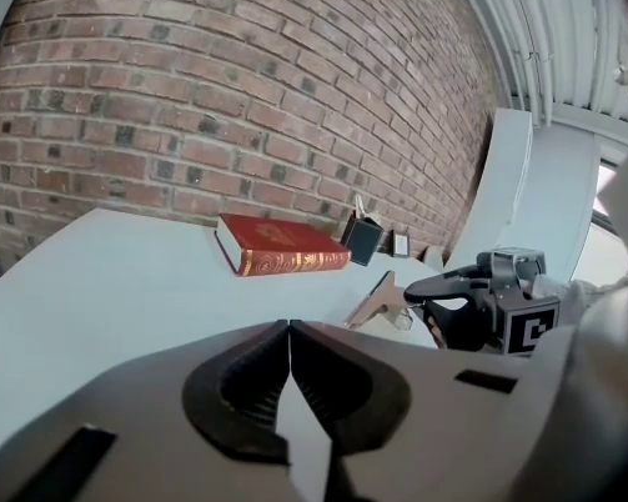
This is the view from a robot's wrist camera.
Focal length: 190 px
Comparing the point at <360, 222> with the point at <199, 185>, the nearer to the camera is the point at <199, 185>.
The point at <190, 300> has a depth from the camera of 19.5 centimetres.
Measured point to point, the point at <366, 95> and the point at <355, 254> are 46.3 centimetres apart.
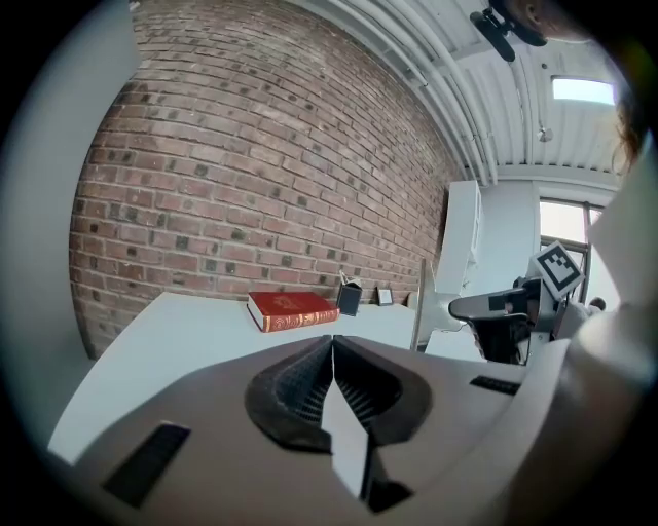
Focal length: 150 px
Comparing the point at <334, 302> with the point at <302, 122>, the nearer to the camera is the point at <302, 122>.
The point at <308, 304> has a depth from the camera of 50.3 centimetres.
Measured point to point, the point at <197, 274> and the point at <334, 302> are 56.8 centimetres apart.
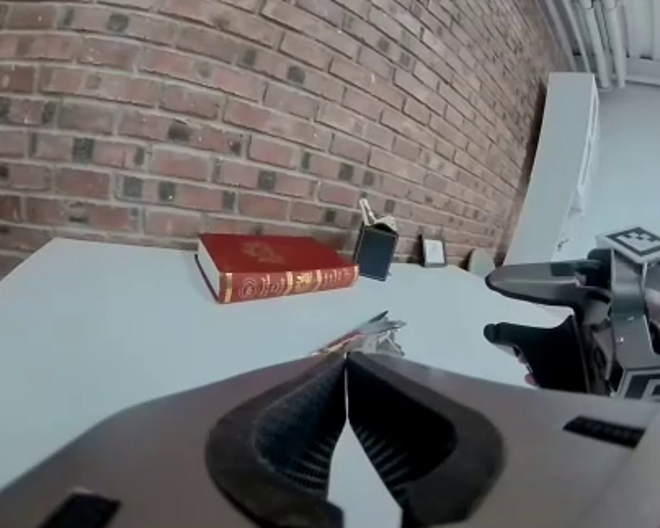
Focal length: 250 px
Comparing the point at <164, 301> with the point at <428, 146>, the nearer to the camera is the point at <164, 301>.
The point at <182, 146> has a depth from the camera of 38.4 centimetres.
Measured point to point, the point at <552, 144> and the point at <420, 394> are 151.6 centimetres apart.
